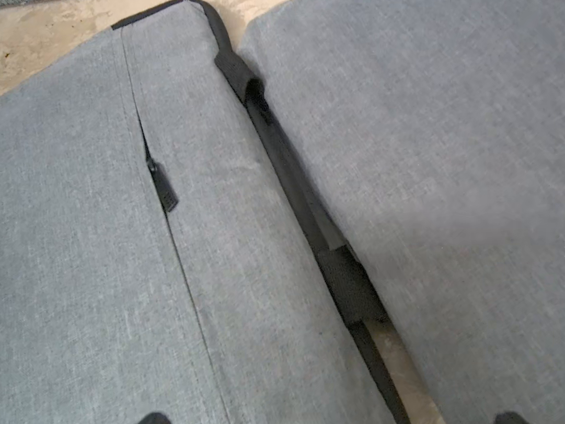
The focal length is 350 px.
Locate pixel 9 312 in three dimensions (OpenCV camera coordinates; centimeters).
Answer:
(-15.1, 5.4, 21.9)

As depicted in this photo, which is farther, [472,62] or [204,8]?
[204,8]

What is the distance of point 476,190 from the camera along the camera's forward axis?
15.9 cm

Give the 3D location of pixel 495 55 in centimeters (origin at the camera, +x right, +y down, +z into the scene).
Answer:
(11.8, -8.0, 18.6)

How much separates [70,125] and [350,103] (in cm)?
19.7

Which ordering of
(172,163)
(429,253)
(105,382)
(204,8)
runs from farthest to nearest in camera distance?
(204,8), (172,163), (105,382), (429,253)

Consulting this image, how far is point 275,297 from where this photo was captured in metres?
0.171

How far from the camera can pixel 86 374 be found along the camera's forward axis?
0.187 m

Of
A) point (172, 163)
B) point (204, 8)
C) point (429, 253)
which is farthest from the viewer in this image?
point (204, 8)

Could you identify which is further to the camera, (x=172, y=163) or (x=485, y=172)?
(x=172, y=163)

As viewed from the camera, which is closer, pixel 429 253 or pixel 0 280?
pixel 429 253

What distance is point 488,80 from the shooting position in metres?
0.180

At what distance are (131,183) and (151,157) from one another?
0.062ft

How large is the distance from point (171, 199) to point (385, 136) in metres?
0.124

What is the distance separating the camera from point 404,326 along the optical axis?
15.4cm

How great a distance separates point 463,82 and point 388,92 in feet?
0.133

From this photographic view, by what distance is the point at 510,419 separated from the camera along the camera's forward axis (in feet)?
0.259

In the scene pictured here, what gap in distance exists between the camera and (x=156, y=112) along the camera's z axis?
0.816 feet

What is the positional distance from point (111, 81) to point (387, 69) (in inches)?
7.84

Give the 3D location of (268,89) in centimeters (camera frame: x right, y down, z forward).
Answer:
(-0.7, -7.3, 23.7)

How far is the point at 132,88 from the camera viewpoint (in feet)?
0.886

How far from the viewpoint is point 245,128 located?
219 millimetres

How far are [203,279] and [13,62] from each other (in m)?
0.378
